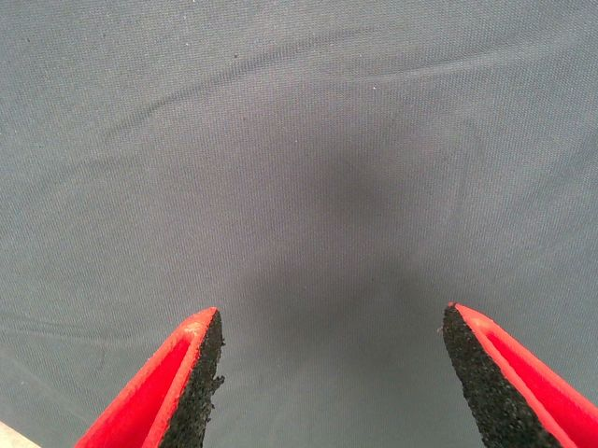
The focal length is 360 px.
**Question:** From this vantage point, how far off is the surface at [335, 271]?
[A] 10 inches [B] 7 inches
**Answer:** [B] 7 inches

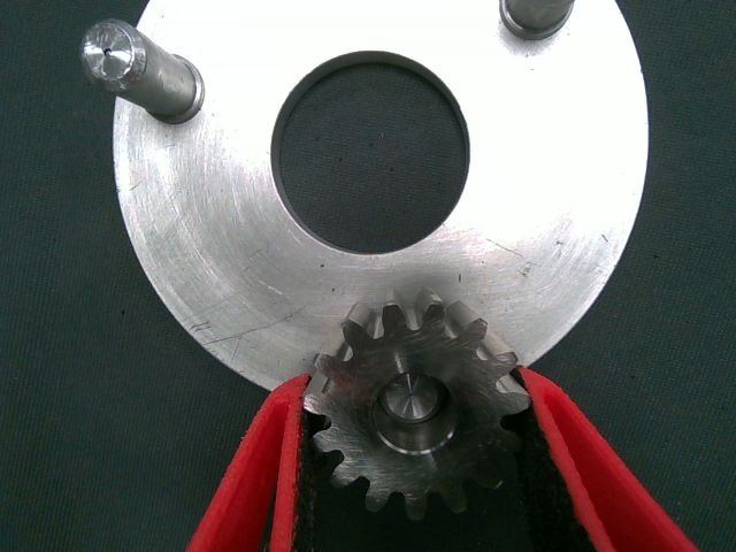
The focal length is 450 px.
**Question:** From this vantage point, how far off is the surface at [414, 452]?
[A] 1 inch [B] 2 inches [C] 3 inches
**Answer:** [C] 3 inches

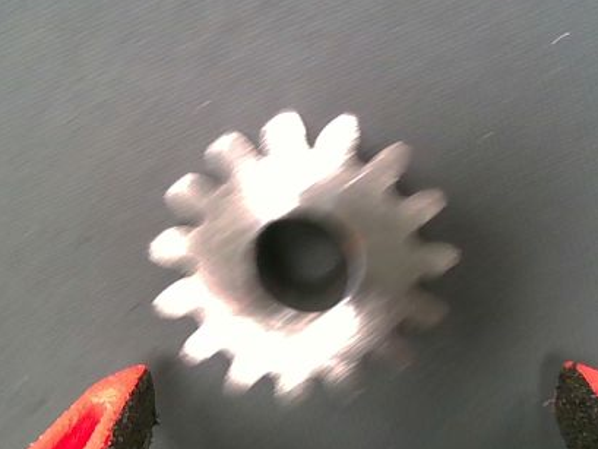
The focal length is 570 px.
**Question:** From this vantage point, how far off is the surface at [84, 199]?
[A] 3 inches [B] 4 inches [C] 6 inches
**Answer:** [B] 4 inches

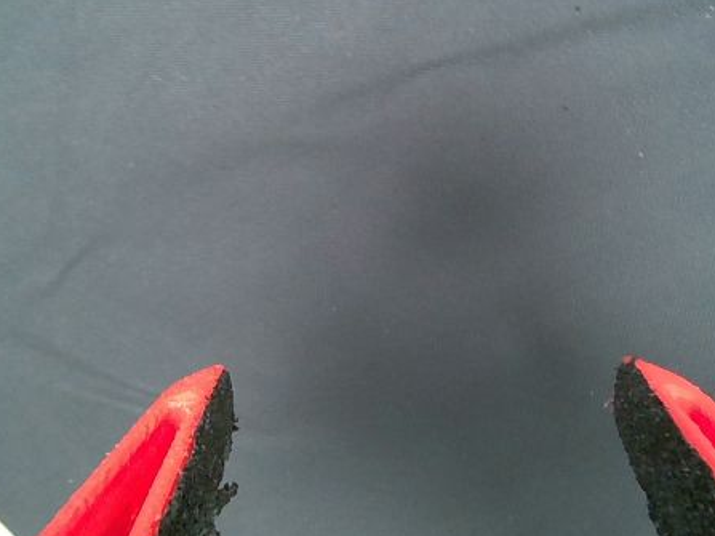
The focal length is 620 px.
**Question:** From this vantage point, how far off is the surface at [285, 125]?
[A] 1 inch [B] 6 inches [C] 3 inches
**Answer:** [B] 6 inches

